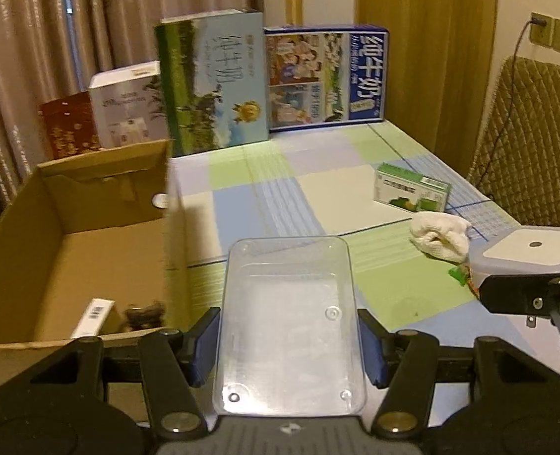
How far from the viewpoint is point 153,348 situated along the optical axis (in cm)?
9.2

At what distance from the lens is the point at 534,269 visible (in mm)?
141

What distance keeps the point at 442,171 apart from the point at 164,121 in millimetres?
542

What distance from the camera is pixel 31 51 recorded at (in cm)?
119.5

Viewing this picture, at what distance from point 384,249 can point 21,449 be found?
1.593ft

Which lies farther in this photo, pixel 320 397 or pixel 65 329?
pixel 65 329

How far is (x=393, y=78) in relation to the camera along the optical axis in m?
0.897

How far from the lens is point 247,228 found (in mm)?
538

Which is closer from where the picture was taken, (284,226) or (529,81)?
(284,226)

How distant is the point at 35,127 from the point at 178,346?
1752 millimetres

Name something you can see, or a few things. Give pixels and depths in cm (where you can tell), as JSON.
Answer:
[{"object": "clear plastic tray", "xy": [289, 322]}, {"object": "cardboard box", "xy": [67, 249], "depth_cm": 50.0}]

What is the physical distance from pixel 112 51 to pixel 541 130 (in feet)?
5.275

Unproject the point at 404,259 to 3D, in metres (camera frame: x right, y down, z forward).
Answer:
(0.165, 0.043, 0.472)

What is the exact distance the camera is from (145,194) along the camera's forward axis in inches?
20.68

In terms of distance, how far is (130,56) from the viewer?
1.363 metres

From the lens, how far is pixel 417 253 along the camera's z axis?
47.8cm

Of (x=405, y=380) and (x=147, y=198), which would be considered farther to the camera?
(x=147, y=198)

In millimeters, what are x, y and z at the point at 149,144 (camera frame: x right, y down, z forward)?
(-181, -115, 482)
